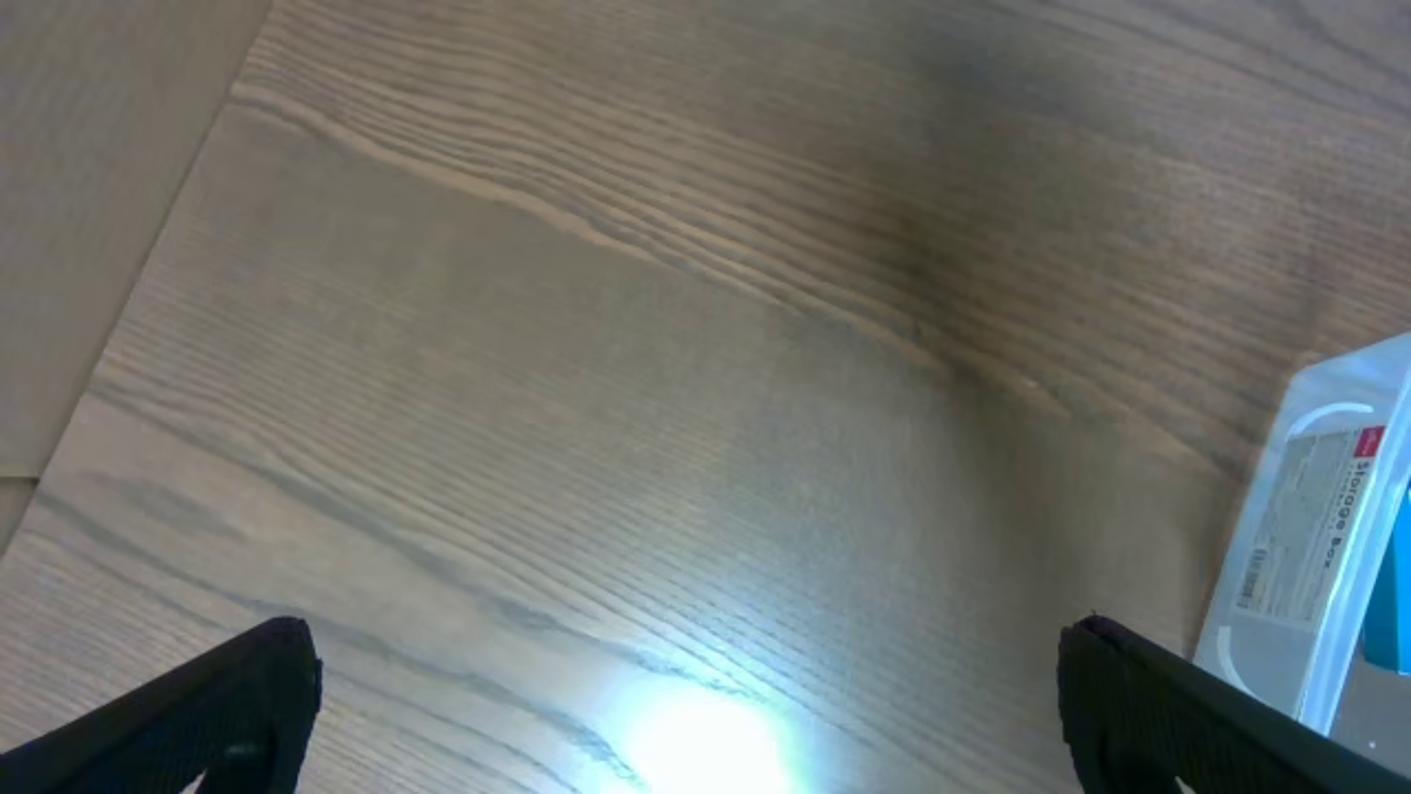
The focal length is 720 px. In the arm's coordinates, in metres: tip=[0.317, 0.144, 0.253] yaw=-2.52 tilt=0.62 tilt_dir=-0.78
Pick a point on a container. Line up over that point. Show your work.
Container: at (1326, 495)
Spot straight below the gripper: (767, 547)
Offset right in the image ≈ 0.226 m
Offset up in the image ≈ 0.027 m
Image right, in the arm's axes = (cos(yaw), sin(yaw)) = (cos(-2.52), sin(-2.52)) = (-0.813, -0.582)
Image up, in the arm's axes = (-sin(yaw), cos(yaw)) = (0.582, -0.813)
Move = offset right * image right + offset up * image up = 0.226 * (-0.813, -0.582) + 0.027 * (0.582, -0.813) = (-0.168, -0.153) m
Goal = tip + move = (0.317, 0.144) + (-0.168, -0.153) = (0.149, -0.009) m
Length of the move = sqrt((-0.168)^2 + (-0.153)^2) = 0.227 m
Lined up to begin with (within 0.02 m)? 0.227 >= 0.02, so no
